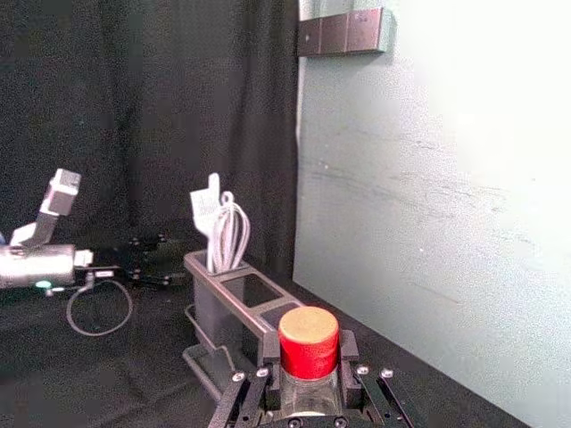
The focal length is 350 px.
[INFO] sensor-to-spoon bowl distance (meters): Not in view
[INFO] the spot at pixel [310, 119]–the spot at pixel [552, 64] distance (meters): 0.57
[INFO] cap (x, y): [310, 342]
